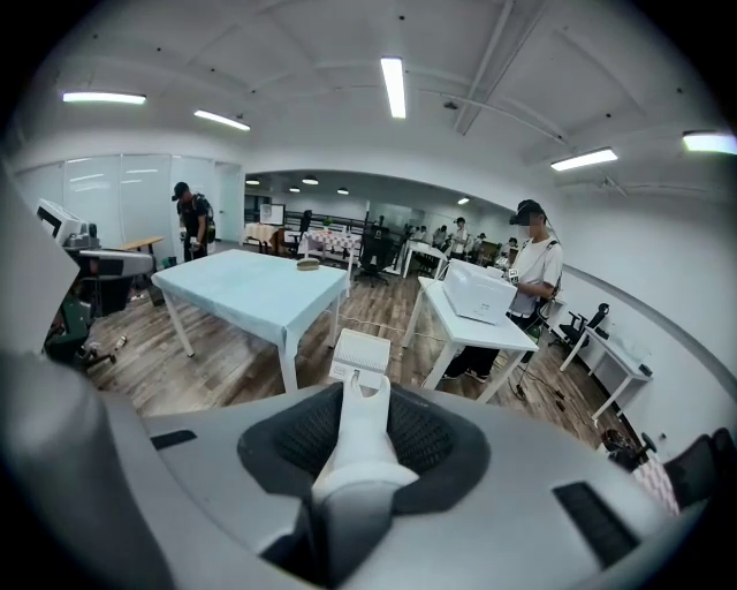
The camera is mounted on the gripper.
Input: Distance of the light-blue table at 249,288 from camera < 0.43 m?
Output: no
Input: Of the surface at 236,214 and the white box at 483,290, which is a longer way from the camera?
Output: the surface at 236,214
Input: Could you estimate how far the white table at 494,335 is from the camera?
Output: about 0.81 m
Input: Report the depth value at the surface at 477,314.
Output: about 0.89 m
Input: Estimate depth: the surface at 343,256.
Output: about 4.12 m
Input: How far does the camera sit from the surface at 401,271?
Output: about 4.23 m
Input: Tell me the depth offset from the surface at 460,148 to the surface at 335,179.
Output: about 1.77 m
